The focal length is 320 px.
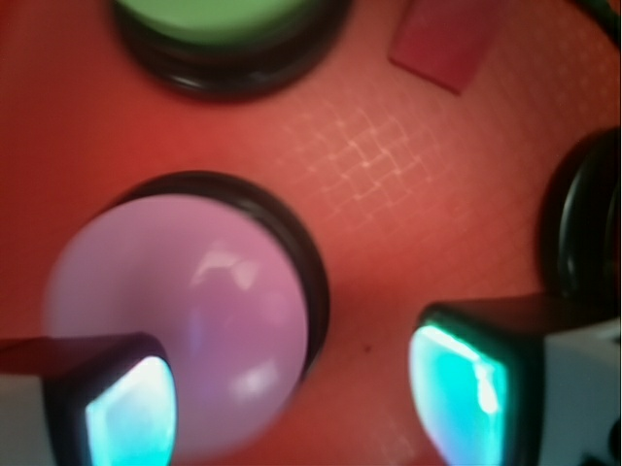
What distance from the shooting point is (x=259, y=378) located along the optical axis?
0.269ft

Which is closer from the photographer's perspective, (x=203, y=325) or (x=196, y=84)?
(x=203, y=325)

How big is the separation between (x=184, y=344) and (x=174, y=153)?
66 millimetres

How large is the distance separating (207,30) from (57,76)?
0.226ft

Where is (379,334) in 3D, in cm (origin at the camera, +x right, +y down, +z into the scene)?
(3.0, 3.5, 11.5)

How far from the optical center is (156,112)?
11.0 cm

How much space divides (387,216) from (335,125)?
1.42 inches

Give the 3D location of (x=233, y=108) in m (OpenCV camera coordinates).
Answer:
(-0.021, -0.045, 0.110)

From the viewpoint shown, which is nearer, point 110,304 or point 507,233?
point 110,304

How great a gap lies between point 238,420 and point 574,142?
0.491 ft

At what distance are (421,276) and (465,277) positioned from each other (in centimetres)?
1.6

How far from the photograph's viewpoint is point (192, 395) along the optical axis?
82 millimetres

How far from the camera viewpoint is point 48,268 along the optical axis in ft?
0.37

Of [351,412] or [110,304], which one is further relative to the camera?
[351,412]

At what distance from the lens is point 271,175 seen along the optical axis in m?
0.11

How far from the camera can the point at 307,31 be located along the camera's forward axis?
0.09 metres

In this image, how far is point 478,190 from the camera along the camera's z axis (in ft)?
0.37

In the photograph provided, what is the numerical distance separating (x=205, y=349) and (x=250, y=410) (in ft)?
0.07

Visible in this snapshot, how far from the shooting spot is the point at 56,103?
0.11 meters

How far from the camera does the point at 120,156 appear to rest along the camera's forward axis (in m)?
0.11

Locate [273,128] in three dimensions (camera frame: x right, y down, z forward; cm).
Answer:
(-0.8, -3.8, 11.1)
